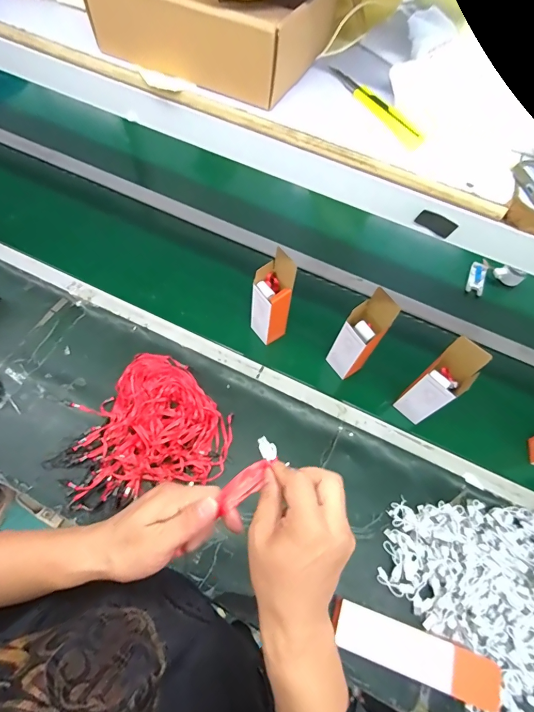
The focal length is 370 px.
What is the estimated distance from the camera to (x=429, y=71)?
1.250ft

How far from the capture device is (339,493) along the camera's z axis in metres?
0.324

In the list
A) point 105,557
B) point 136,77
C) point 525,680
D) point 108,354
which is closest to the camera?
point 105,557

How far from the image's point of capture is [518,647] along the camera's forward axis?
601 mm

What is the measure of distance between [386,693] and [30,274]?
1.139 m

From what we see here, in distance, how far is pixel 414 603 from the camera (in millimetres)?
664

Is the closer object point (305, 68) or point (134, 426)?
point (305, 68)

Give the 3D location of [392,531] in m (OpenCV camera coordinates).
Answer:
(0.241, 0.336, 0.713)

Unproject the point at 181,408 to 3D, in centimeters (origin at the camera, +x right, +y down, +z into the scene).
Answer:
(-17.0, 10.5, 74.2)

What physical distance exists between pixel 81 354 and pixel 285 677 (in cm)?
74.8

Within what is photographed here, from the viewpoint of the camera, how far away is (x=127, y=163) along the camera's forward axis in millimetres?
1357

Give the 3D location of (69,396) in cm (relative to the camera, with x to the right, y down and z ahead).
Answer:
(-42.4, 8.6, 80.2)

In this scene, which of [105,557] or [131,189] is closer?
[105,557]

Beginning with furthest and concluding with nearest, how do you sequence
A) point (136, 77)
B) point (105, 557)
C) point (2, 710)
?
point (136, 77), point (105, 557), point (2, 710)

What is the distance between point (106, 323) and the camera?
884 mm

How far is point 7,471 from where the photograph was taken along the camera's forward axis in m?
0.715

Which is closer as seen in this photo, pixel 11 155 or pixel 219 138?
pixel 219 138

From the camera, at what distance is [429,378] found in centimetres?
69.2

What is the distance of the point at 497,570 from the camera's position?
2.153ft

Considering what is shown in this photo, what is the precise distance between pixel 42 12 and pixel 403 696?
111.7cm

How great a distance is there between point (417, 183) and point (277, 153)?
149 millimetres

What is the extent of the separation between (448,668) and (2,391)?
0.951m

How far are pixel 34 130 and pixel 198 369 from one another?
1.274 metres
